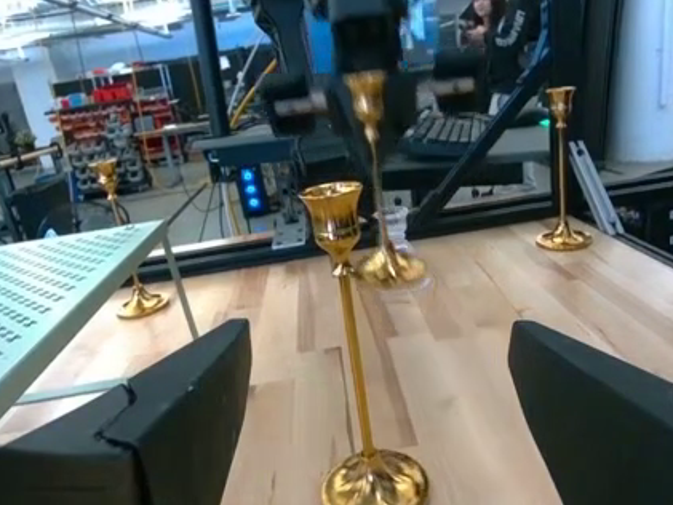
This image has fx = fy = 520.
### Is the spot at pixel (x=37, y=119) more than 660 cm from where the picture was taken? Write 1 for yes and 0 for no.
0

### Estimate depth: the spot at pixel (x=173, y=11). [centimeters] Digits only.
357.5

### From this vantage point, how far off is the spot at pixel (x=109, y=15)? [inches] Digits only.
138.8

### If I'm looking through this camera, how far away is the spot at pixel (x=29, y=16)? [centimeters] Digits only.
345.8

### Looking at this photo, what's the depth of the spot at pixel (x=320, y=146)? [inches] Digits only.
27.1

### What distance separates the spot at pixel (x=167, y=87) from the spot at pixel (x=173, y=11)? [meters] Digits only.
0.509

